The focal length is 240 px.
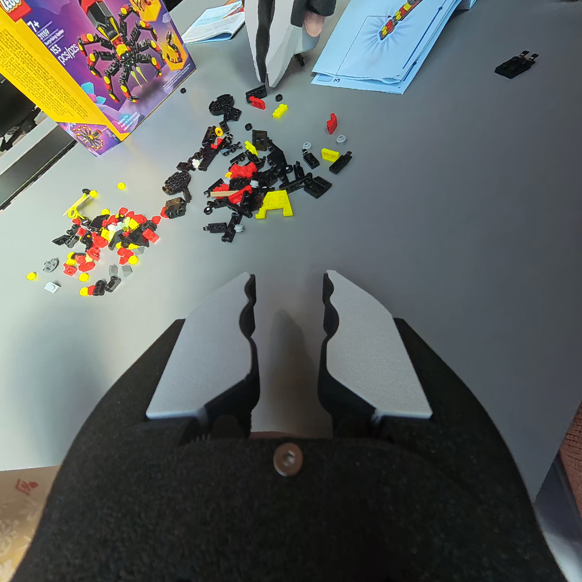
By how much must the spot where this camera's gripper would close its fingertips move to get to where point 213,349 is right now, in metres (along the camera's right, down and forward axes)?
(-0.025, 0.028, -0.065)

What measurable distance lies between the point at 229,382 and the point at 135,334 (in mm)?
161

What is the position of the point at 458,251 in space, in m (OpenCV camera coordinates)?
(0.103, -0.024, 0.150)

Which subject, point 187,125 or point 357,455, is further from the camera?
point 187,125

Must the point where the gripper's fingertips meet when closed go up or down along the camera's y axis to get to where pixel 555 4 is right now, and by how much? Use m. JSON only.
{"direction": "up", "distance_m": 0.238}

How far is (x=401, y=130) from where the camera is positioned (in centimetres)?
20.1

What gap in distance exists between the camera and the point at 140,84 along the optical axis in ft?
1.026

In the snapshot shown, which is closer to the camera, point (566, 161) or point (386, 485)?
point (386, 485)

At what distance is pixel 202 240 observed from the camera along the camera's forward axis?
213mm

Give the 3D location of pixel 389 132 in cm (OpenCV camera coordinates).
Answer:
(8.3, -13.3, 20.4)

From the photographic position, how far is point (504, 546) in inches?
1.56

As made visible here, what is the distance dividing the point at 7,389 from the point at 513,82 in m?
0.476

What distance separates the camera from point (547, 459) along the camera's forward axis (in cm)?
10.5

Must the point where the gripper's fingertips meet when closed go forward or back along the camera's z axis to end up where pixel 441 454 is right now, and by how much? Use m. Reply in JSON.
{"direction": "back", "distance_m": 0.090}

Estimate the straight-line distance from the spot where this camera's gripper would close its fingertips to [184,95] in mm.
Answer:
348

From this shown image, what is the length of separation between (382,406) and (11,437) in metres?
0.274

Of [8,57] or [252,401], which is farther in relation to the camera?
[8,57]

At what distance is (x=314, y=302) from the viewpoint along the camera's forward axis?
162 millimetres

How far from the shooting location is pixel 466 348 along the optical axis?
12.9 cm

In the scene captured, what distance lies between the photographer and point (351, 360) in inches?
2.98

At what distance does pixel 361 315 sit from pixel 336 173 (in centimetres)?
15.0

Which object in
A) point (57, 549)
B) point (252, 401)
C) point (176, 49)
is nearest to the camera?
point (57, 549)

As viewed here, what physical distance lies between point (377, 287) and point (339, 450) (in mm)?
119

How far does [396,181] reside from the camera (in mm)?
183

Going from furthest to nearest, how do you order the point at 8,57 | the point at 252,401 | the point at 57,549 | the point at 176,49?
the point at 176,49 → the point at 8,57 → the point at 252,401 → the point at 57,549

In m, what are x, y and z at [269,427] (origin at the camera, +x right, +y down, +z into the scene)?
(-0.012, 0.078, 0.139)

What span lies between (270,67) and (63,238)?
0.282 meters
